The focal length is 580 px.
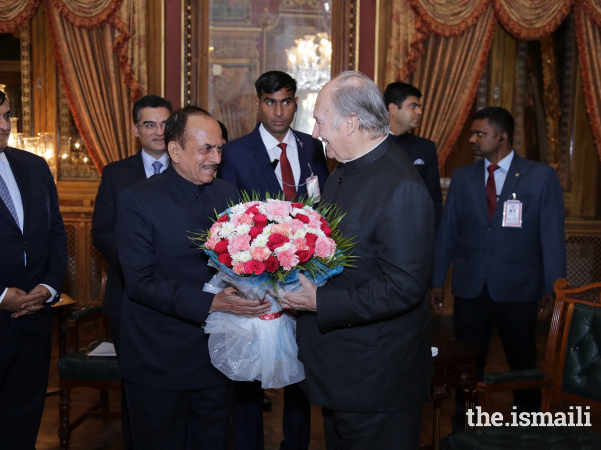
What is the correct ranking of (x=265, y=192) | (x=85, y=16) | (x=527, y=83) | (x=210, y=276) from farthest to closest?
(x=527, y=83) → (x=85, y=16) → (x=265, y=192) → (x=210, y=276)

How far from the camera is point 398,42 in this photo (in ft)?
18.7

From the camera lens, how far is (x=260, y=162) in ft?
11.0

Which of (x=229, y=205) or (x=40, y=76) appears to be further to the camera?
(x=40, y=76)

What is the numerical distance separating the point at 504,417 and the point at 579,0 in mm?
4278

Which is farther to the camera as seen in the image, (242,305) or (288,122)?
(288,122)

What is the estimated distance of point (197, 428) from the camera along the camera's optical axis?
2400 millimetres

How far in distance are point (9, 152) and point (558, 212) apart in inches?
120

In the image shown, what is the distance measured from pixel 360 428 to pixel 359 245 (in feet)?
2.09

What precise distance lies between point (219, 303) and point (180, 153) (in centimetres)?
64

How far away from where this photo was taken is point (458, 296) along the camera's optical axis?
3.67 metres

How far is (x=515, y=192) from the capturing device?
353 centimetres

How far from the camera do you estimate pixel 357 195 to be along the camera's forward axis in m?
2.05

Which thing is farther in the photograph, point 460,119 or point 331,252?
point 460,119

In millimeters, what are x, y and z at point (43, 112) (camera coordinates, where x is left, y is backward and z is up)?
(3239, -7333, 1419)

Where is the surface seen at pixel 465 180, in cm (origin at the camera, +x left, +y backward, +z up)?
(-106, -374, 29)

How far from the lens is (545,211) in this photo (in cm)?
346

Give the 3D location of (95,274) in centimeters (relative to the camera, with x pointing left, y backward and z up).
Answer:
(240, -681, -58)

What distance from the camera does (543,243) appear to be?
11.3 ft

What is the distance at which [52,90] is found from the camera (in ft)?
24.0

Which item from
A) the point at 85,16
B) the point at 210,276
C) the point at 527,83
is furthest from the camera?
the point at 527,83

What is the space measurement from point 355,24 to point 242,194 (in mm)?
3249

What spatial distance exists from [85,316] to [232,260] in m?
2.29
